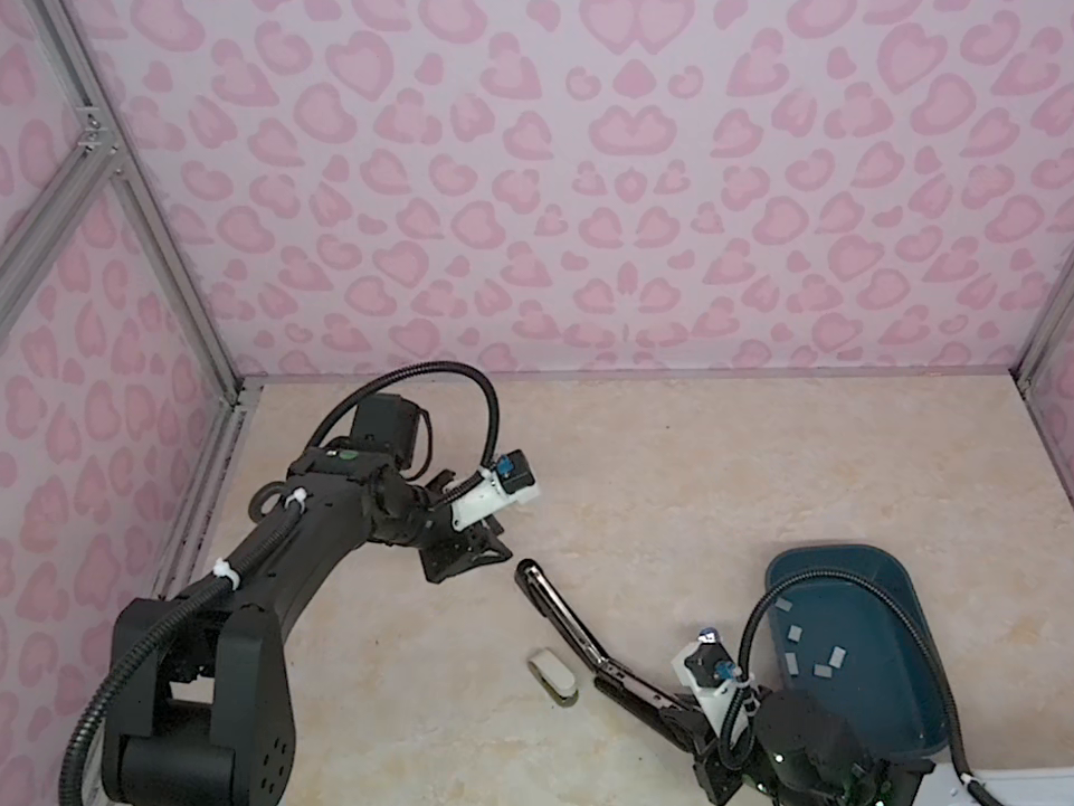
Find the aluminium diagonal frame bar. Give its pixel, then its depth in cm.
(35, 236), 81.5 cm
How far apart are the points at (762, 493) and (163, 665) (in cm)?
77.2
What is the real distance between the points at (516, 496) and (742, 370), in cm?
57.1
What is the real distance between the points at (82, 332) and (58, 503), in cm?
19.4
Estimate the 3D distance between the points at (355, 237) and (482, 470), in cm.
47.2
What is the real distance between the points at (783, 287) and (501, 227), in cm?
39.6
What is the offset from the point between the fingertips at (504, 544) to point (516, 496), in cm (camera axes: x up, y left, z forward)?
5.7, -2.1, -9.3
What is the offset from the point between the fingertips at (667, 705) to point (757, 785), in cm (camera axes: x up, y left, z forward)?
-3.4, -6.6, -11.5
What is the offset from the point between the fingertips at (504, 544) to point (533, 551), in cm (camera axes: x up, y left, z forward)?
-2.4, -2.3, 14.1
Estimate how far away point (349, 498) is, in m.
0.641
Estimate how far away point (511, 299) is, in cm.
116.6
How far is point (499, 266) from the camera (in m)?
1.127
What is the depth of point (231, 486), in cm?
113.1
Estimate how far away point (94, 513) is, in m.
0.961
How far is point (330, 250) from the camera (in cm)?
110.2
